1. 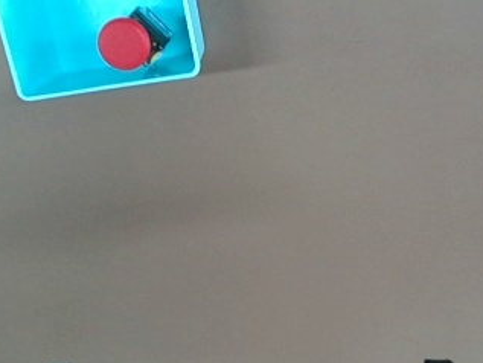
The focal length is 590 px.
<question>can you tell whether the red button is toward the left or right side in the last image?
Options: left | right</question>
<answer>left</answer>
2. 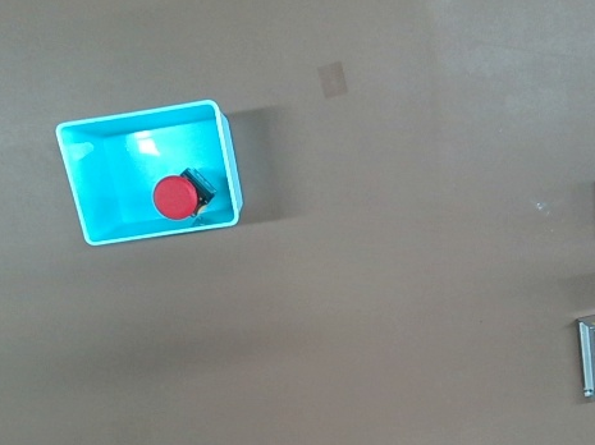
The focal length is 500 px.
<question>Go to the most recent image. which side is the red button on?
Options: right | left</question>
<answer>left</answer>
